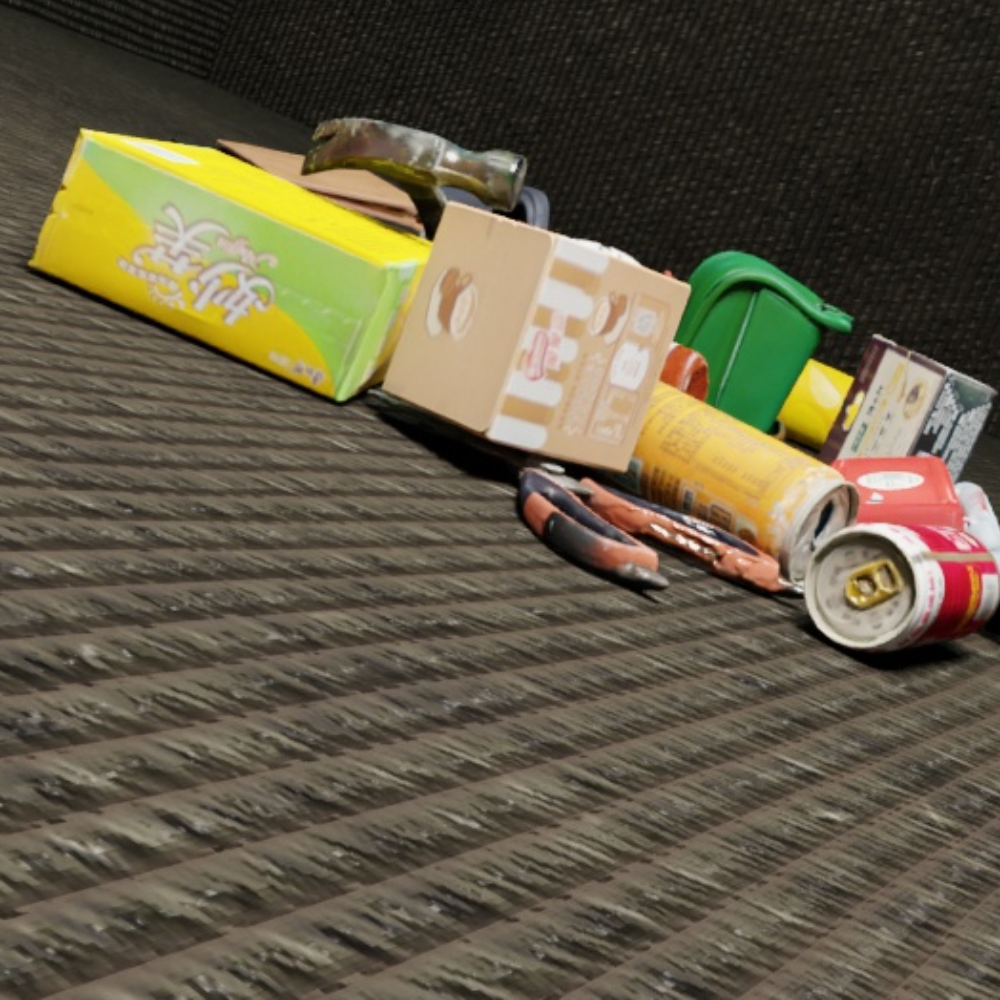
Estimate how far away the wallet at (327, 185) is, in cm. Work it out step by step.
Opposite edges: (218, 141), (420, 223)
Actual span across the line of sight ≈ 13.9 cm
Span in pixels = √((420 - 218)² + (223 - 141)²) = 218 px
Focal length ≈ 1750 px
Depth = focal length · actual span / span in pixels = 1750 · 13.9 / 218 = 111.6 cm
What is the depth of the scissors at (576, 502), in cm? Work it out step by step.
Opposite edges: (374, 411), (786, 577)
Actual span across the line of sight ≈ 19.1 cm
Span in pixels = √((786 - 374)² + (577 - 411)²) = 444 px
Depth = focal length · actual span / span in pixels = 1750 · 19.1 / 444 = 75.3 cm
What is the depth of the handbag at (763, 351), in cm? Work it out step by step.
Opposite edges: (690, 275), (813, 356)
Actual span across the line of sight ≈ 10.8 cm
Span in pixels = √((813 - 690)² + (356 - 275)²) = 147 px
Depth = focal length · actual span / span in pixels = 1750 · 10.8 / 147 = 128.6 cm
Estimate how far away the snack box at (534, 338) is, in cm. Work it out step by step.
Opposite edges: (410, 297), (657, 384)
Actual span across the line of sight ≈ 11.9 cm
Span in pixels = √((657 - 410)² + (384 - 297)²) = 262 px
Depth = focal length · actual span / span in pixels = 1750 · 11.9 / 262 = 79.5 cm
